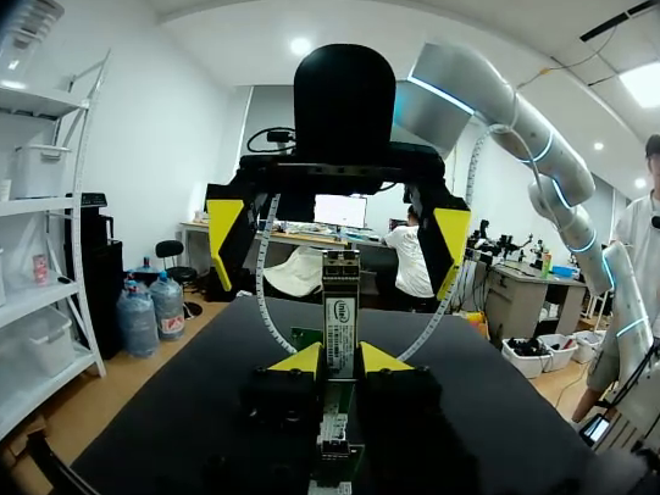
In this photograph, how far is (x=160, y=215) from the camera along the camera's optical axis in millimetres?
2040

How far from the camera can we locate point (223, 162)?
3046 millimetres

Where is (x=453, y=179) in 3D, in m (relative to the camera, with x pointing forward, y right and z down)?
(2.918, 1.557, -0.864)

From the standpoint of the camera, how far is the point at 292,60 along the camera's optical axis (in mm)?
2135

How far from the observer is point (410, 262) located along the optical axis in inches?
82.46

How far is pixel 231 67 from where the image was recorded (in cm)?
223.7

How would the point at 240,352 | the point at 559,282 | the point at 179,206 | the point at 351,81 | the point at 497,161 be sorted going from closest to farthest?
the point at 351,81 < the point at 240,352 < the point at 559,282 < the point at 179,206 < the point at 497,161

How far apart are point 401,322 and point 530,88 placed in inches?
102.01

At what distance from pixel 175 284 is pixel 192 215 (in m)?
1.333

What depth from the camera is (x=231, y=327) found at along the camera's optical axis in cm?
52.0

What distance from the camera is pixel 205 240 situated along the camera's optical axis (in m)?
2.986

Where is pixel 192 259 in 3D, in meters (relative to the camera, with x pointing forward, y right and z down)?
(2.734, -1.634, 0.136)

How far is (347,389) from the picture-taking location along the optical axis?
18.9 centimetres

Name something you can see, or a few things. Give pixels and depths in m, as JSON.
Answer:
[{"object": "small silver optical module", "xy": [340, 311], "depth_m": 0.113}]

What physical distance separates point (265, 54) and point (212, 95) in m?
0.884

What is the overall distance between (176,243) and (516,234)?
396.1 cm

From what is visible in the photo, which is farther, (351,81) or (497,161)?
(497,161)

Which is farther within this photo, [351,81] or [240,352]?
[240,352]
